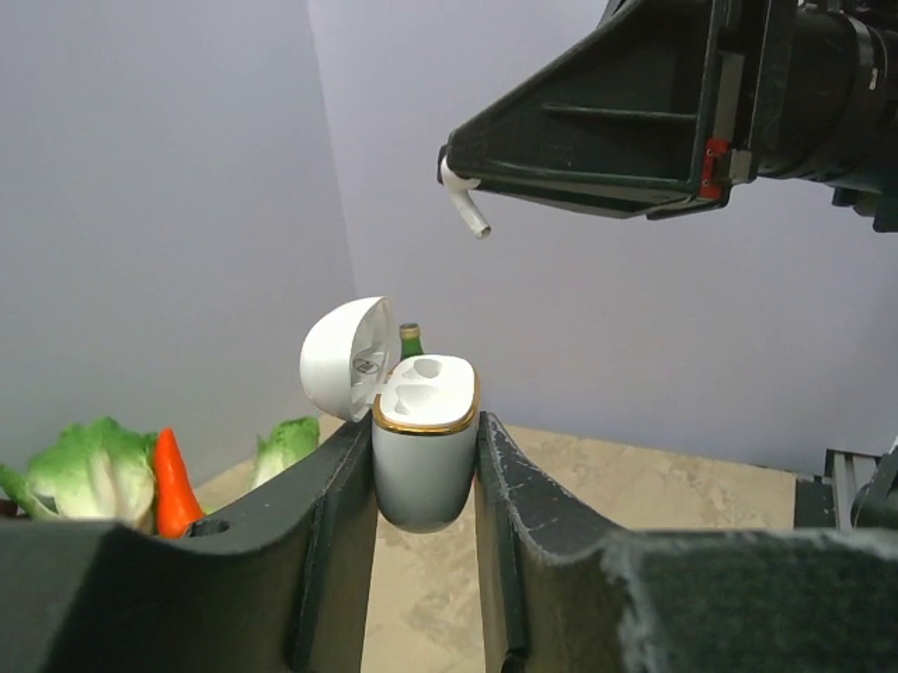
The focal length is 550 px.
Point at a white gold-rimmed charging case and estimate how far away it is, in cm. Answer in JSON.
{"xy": [423, 403], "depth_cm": 11.5}
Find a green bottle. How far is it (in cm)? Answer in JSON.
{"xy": [410, 332], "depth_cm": 72.9}
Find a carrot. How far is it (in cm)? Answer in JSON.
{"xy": [178, 511], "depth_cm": 51.6}
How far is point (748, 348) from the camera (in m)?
0.67
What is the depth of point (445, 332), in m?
0.92
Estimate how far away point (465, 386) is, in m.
0.12
